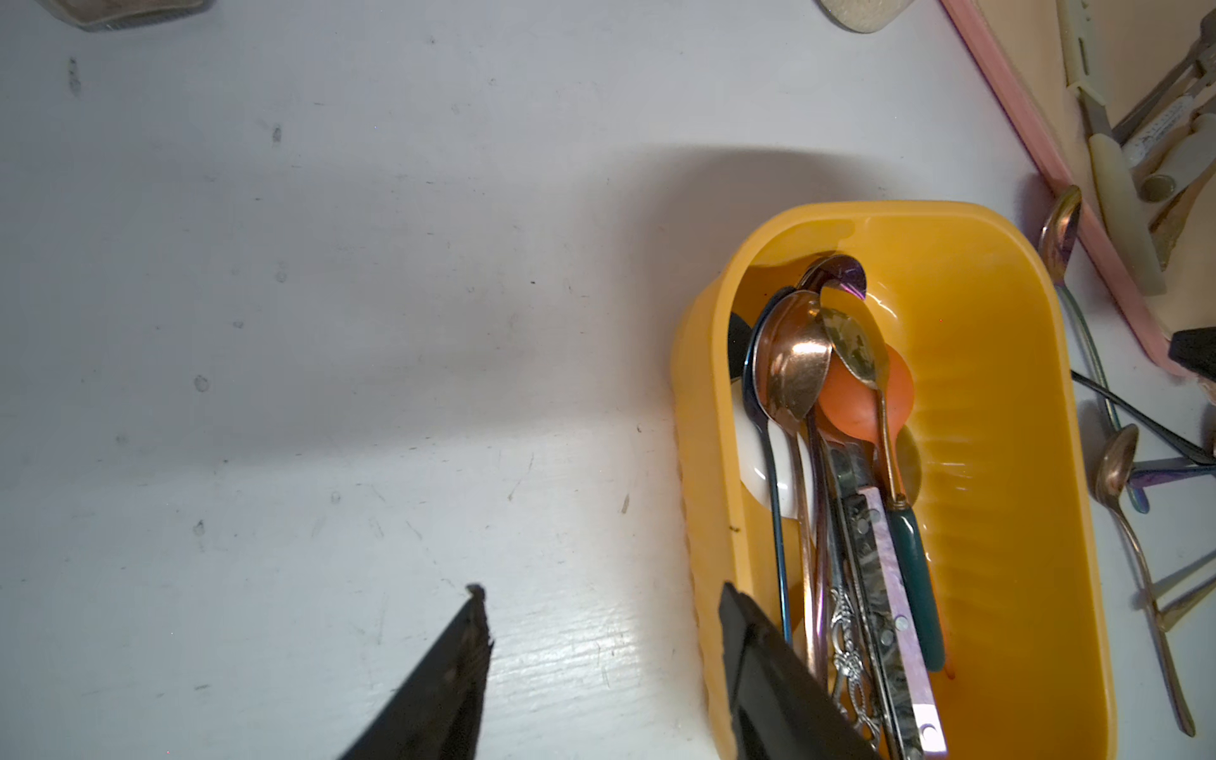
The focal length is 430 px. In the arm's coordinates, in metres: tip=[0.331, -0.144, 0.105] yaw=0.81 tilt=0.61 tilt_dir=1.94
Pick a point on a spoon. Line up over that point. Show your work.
Spoon: at (1104, 476)
Spot straight below the gripper: (544, 516)
Error right in the image ≈ 0.350 m
Error up in the image ≈ 0.001 m
Image right, in the arm's axes = (cos(yaw), sin(yaw)) = (cos(0.81), sin(0.81)) = (0.689, 0.724)
Image up, in the arm's axes = (-sin(yaw), cos(yaw)) = (-0.724, 0.689)
Move = error right × image right + error up × image up = 0.350 × (0.689, 0.724) + 0.001 × (-0.724, 0.689) = (0.240, 0.254) m
Goal = tip + move = (0.331, -0.144) + (0.240, 0.254) = (0.571, 0.110) m
Length of the move = √(0.240² + 0.254²) = 0.349 m
Lined up before the move (within 0.02 m)? 0.349 ≥ 0.02, so no
